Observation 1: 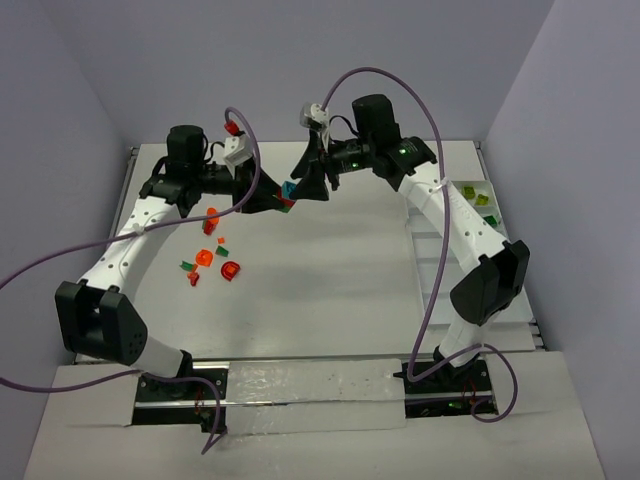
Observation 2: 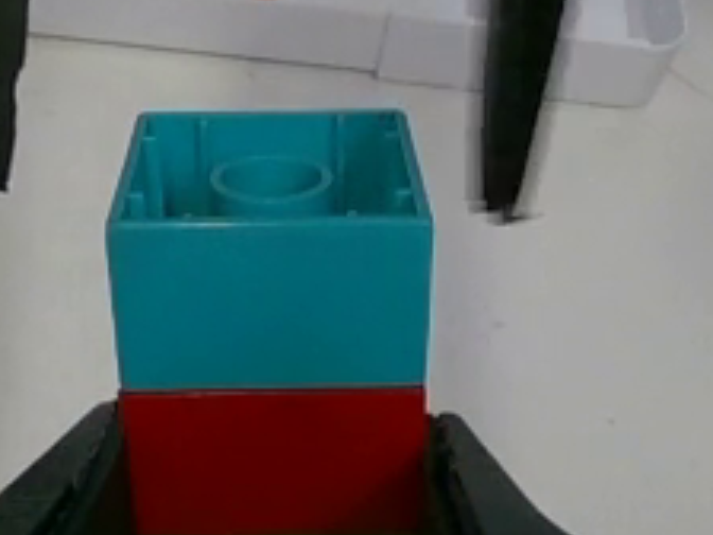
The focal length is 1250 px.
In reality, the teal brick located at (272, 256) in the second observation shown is 0.031 m wide.
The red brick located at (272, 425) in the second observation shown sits 0.130 m from the camera.
